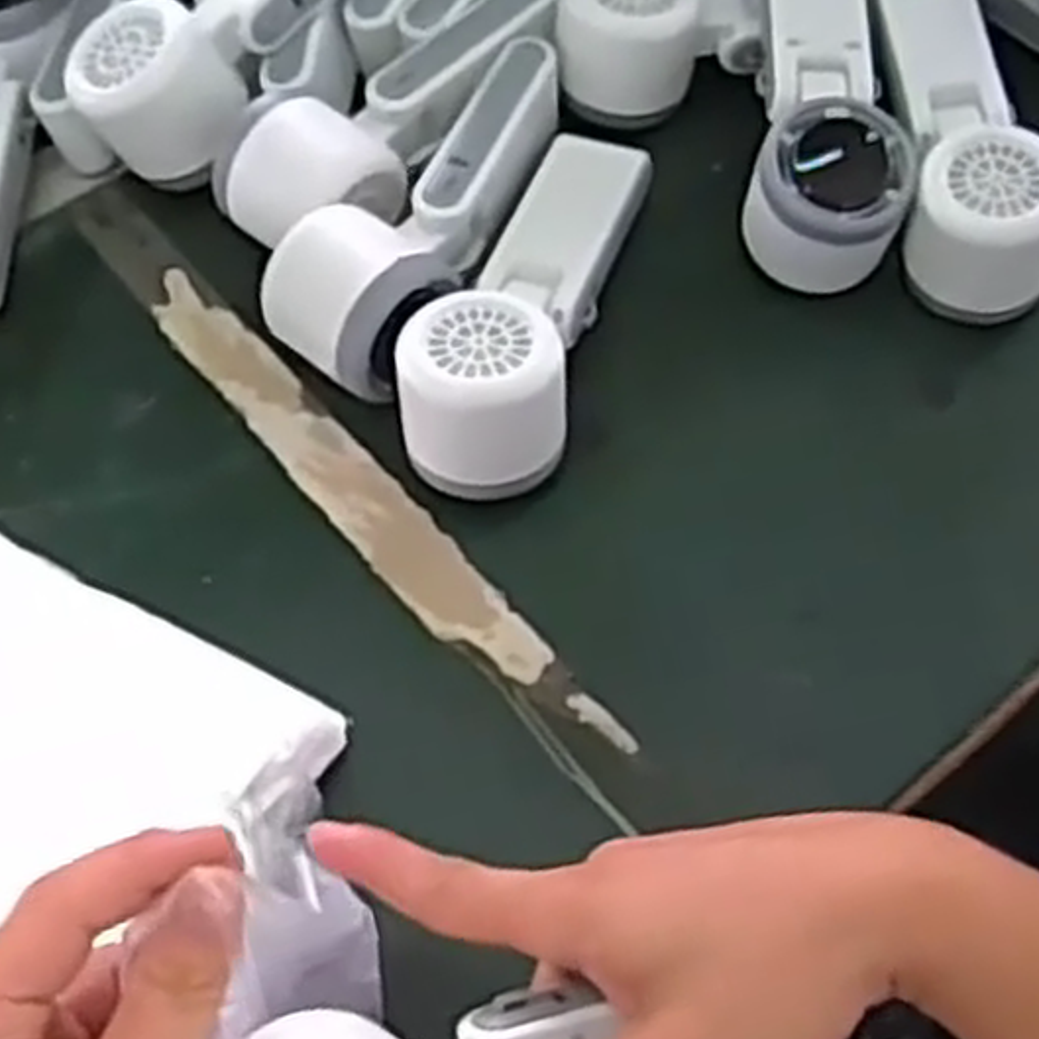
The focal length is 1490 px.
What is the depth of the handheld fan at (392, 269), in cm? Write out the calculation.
Opposite edges: (542, 39), (317, 371)
Actual span ≈ 15.5 cm
Apparent span = √((542 - 317)² + (371 - 39)²) = 401 px
Distance from the camera = focal length × actual span / apparent span = 1490 × 15.5 / 401 = 57.6 cm
